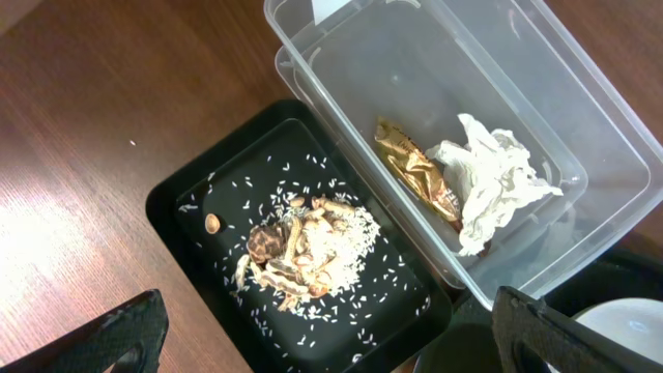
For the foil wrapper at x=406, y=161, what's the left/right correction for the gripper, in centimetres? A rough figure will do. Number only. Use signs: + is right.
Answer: 7
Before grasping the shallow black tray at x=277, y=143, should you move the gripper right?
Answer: No.
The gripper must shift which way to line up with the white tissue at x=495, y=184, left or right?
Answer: right
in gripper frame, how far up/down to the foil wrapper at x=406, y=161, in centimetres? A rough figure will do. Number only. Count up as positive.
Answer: -5
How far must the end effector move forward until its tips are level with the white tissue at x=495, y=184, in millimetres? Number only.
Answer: 211
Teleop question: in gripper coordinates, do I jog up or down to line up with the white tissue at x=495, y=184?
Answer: down
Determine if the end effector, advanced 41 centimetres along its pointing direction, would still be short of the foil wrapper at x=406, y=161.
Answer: No.
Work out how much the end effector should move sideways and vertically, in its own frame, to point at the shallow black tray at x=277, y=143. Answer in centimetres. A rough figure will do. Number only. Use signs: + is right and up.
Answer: (-6, -4)
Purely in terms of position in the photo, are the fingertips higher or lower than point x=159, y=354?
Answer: Higher.
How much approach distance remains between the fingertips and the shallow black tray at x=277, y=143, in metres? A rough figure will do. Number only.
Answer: 0.27
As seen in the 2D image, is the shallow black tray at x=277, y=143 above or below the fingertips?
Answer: Above.
